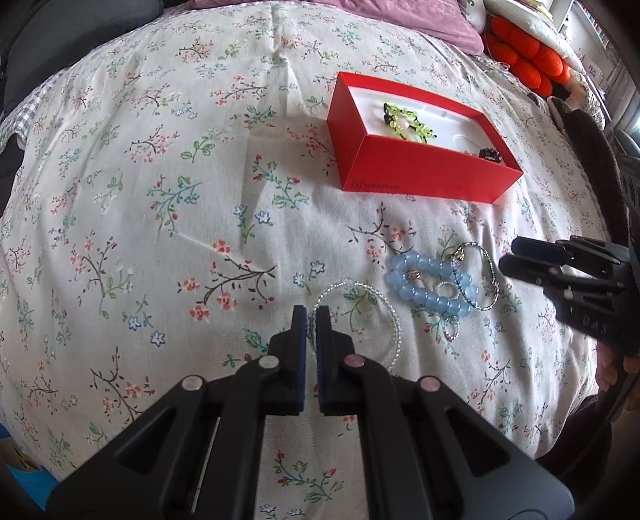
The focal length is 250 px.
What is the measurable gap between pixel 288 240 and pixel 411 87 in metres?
0.184

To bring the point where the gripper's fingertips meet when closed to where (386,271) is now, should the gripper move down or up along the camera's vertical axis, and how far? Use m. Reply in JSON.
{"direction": "up", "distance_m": 0.021}

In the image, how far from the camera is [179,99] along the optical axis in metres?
0.196

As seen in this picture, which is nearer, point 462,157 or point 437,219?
point 462,157

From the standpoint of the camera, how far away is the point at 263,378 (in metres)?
0.070

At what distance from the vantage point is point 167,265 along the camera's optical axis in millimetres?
137

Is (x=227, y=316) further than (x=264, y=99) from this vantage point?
No

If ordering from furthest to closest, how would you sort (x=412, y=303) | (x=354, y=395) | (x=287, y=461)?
(x=412, y=303)
(x=287, y=461)
(x=354, y=395)

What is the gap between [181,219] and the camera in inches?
5.92

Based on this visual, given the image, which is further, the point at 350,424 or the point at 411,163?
the point at 411,163

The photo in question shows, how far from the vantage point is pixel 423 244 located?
175 millimetres

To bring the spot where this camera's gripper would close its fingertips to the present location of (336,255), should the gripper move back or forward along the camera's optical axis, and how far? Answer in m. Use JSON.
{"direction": "forward", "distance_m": 0.030}

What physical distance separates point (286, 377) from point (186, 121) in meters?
0.228

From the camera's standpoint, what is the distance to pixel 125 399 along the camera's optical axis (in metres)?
0.098

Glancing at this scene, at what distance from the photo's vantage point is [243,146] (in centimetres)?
17.8

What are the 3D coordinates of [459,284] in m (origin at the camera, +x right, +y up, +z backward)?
(0.118, -0.026, -0.168)

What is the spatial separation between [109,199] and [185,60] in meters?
0.235

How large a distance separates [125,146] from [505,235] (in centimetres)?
38.6

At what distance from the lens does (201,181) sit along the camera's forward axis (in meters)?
0.163

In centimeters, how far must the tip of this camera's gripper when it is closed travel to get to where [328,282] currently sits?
3.0

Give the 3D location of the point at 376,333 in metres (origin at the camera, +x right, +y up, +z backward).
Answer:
(0.042, -0.051, -0.145)

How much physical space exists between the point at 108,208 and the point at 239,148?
12.1cm

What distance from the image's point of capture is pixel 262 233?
0.155 m

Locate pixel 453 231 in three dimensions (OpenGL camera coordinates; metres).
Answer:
(0.122, 0.017, -0.184)

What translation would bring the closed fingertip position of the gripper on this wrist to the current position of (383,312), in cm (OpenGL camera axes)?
(4.9, -0.5, -2.1)

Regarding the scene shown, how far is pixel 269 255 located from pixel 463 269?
0.504 ft

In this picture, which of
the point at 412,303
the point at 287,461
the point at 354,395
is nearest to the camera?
the point at 354,395
